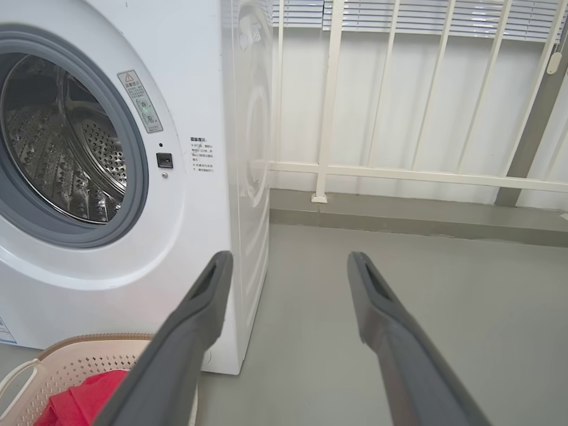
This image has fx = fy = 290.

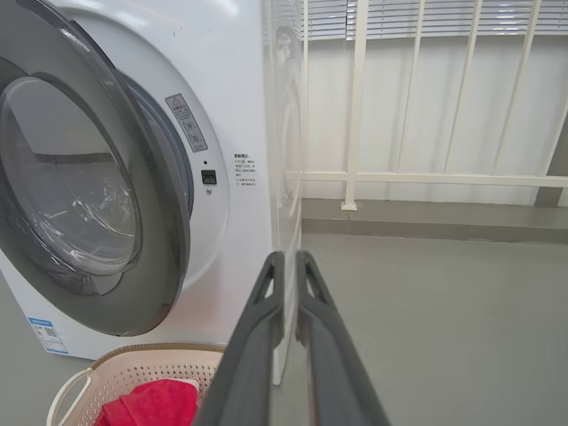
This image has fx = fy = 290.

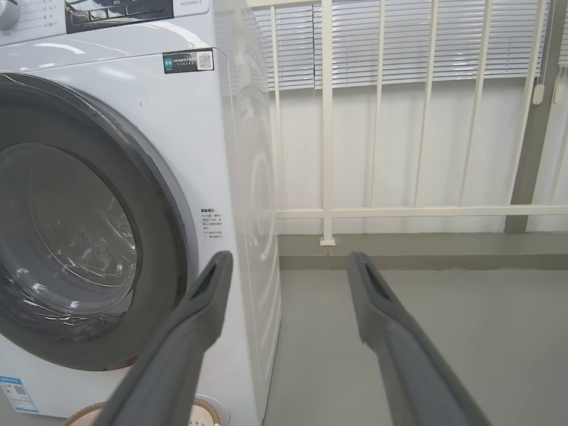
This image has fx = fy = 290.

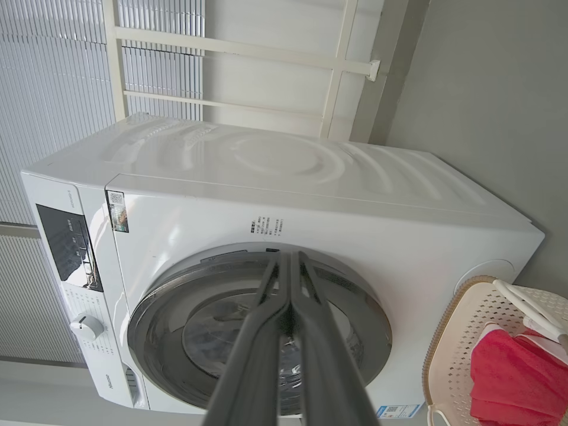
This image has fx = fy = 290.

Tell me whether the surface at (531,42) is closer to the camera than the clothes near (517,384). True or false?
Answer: False
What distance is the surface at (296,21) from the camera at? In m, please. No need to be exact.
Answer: 1.30 m
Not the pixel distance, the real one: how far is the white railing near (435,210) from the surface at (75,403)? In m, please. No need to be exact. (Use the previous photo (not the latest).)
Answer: 1.46 m
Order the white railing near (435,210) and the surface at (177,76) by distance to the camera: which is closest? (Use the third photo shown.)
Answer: The surface at (177,76)
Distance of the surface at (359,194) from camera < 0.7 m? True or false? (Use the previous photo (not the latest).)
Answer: False
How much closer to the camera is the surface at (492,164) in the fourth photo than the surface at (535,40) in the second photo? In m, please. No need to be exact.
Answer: 0.47 m
